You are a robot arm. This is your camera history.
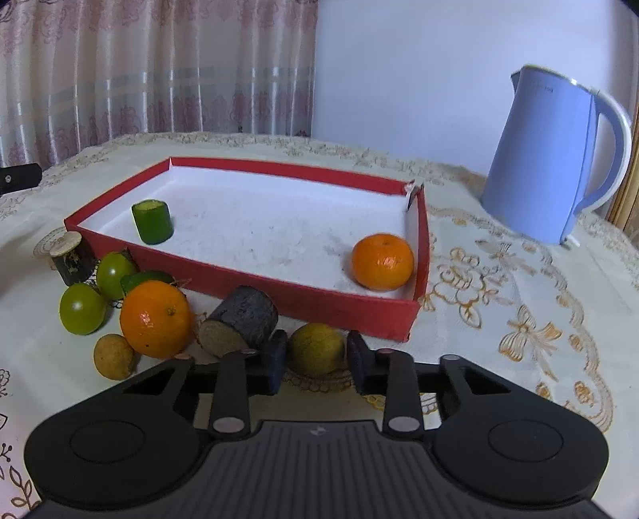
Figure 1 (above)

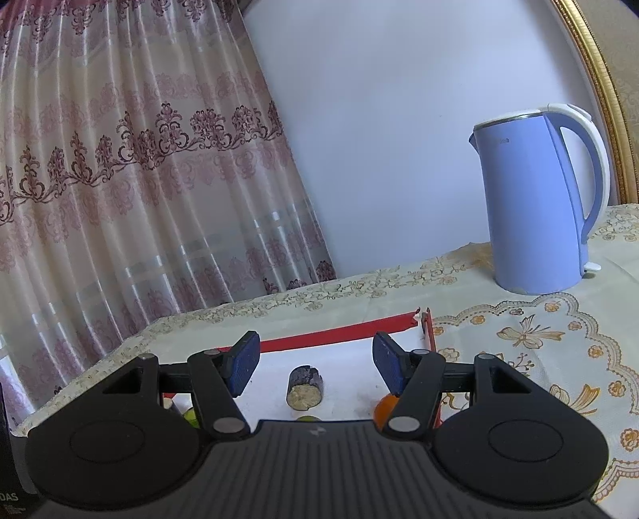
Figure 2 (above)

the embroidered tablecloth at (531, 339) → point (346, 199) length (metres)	1.056
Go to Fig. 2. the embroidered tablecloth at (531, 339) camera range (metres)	0.242
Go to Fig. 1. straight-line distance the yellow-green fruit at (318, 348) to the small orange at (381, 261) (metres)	0.089
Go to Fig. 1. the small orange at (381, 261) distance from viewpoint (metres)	0.199
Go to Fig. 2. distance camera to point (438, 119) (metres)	0.844
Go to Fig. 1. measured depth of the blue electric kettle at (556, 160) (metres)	0.267
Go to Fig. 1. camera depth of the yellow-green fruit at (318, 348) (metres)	0.132
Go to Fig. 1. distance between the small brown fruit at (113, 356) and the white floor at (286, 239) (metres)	0.173
